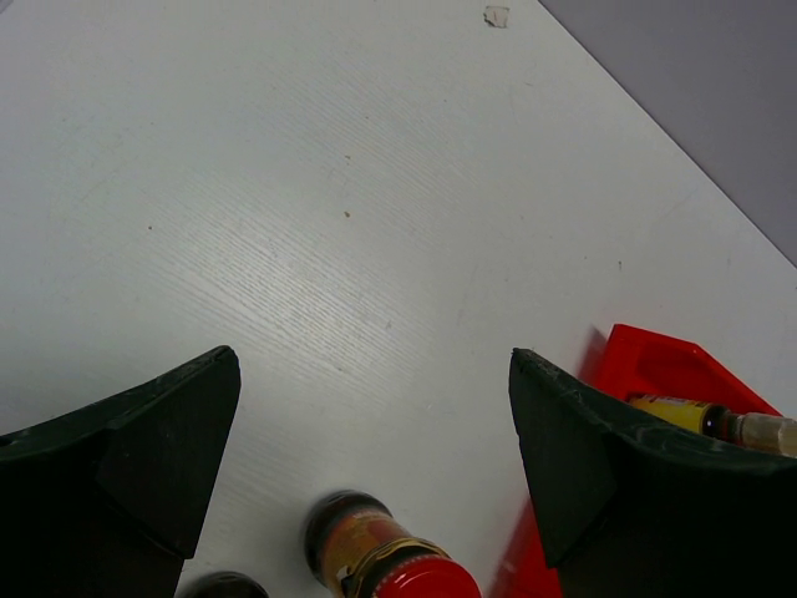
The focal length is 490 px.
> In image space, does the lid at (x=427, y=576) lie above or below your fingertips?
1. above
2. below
2. below
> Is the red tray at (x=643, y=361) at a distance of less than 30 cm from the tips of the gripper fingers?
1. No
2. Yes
1. No
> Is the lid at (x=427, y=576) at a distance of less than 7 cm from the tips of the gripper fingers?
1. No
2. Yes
1. No
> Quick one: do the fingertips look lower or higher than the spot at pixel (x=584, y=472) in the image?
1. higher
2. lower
1. higher
